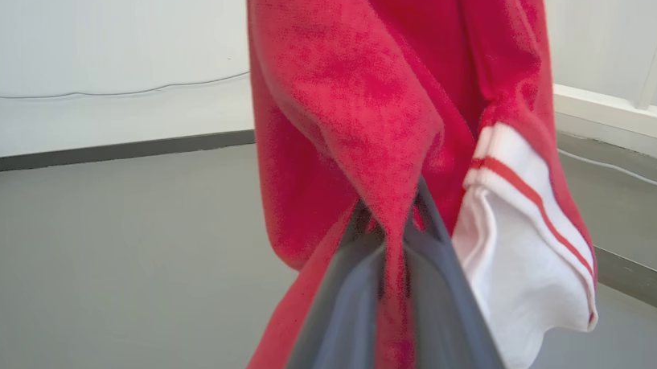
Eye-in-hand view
Operator: How far away from the viewer does the point at [148, 309] sit?
Robot: approximately 72.1 cm
Operator: Give me the depth of the point at [597, 367].
Robot: approximately 53.2 cm
Operator: Compute the norm of the vector from the point at [148, 309] to the point at [622, 179].
Robot: approximately 91.4 cm
Operator: If you measured straight from the point at [2, 310] to the point at [61, 269] with a ruler, what would you get?
Robot: approximately 10.4 cm
Operator: Work out how far the point at [151, 319] is from the camera's viewpoint.
Robot: approximately 70.6 cm
